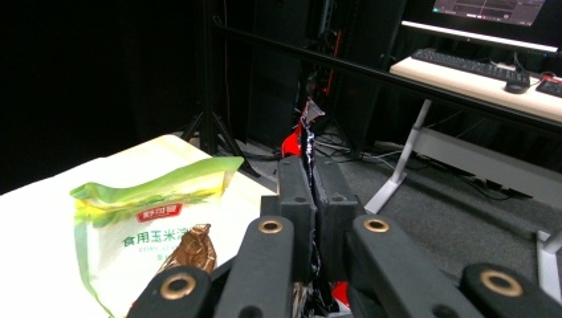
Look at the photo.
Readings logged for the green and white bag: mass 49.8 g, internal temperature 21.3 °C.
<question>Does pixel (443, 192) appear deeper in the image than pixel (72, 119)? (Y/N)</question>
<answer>Y</answer>
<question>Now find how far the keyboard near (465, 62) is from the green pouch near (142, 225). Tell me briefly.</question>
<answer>Approximately 139.8 cm.</answer>
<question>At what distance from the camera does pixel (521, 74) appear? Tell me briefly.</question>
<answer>About 114.9 cm from the camera.</answer>
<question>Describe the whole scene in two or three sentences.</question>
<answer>A dark gripper points forward in the middle of the view, with a shiny packet between its jaws. To the left, a green and white bag with Chinese writing and a crumpled brown wrapper rest on a pale surface. To the right, a desk holds computer equipment above a grey floor, with dark curtains or panels behind.</answer>
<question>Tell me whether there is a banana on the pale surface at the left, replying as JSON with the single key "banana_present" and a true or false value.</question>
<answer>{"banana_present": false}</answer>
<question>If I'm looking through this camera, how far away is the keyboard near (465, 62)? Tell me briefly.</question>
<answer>Looks like 121.3 cm.</answer>
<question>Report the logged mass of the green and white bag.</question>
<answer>The logged mass of the green and white bag is 49.8 g.</answer>
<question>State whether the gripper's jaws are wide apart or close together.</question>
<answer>Close together</answer>
